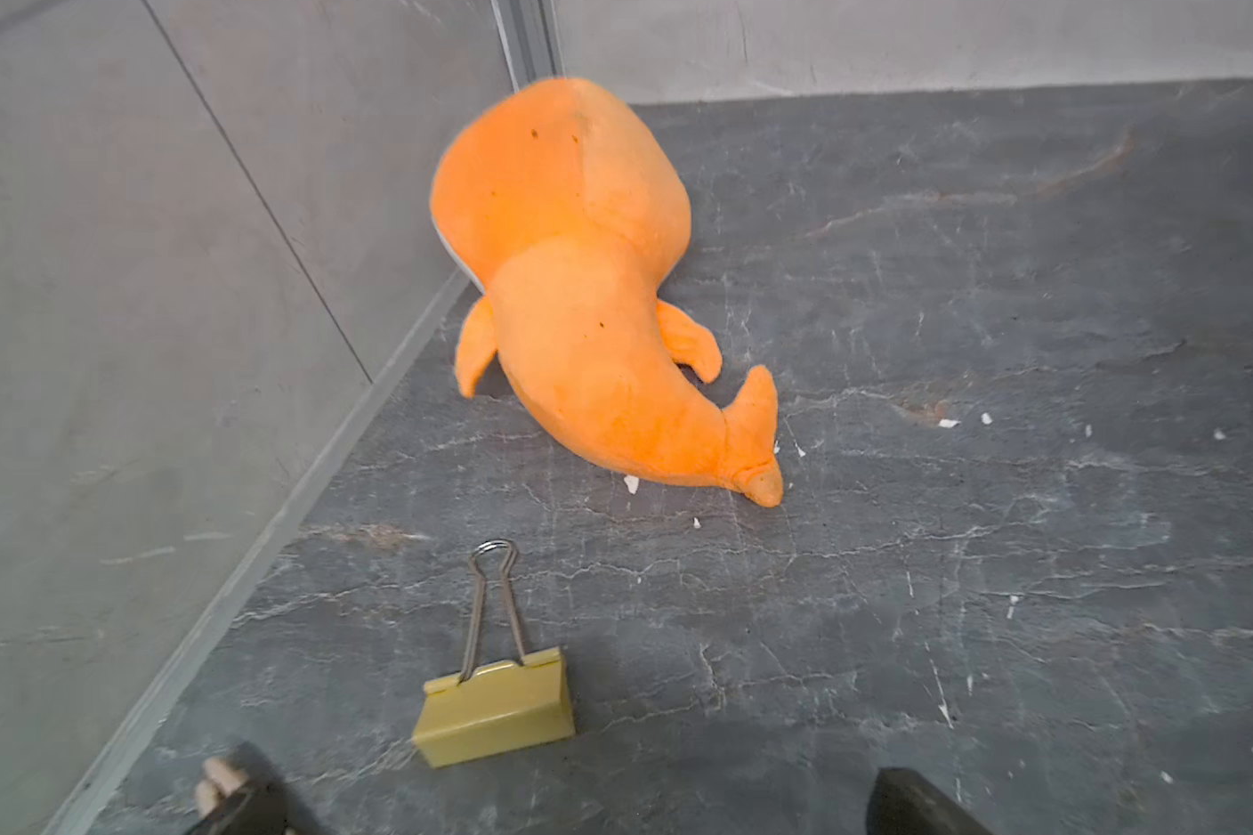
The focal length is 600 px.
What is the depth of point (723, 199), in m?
0.364
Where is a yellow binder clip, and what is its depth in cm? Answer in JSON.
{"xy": [496, 709], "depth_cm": 19.8}
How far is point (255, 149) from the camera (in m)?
0.310
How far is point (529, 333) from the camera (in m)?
0.244
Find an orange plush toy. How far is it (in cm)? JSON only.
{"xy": [561, 200], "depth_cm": 25.3}
